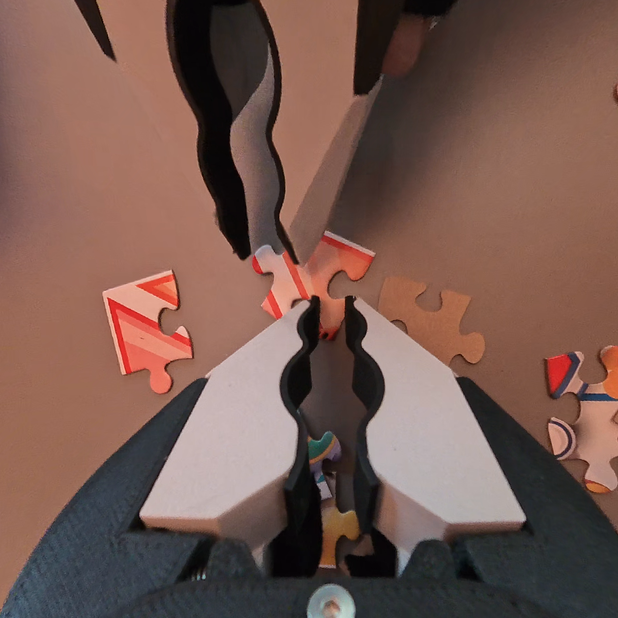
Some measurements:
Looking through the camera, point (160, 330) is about 16.9 cm away.
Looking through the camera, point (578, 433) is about 13.2 cm away.
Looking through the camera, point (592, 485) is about 13.0 cm away.
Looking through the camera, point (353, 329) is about 12.8 cm away.
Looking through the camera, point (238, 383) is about 9.3 cm away.
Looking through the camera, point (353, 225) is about 15.7 cm away.
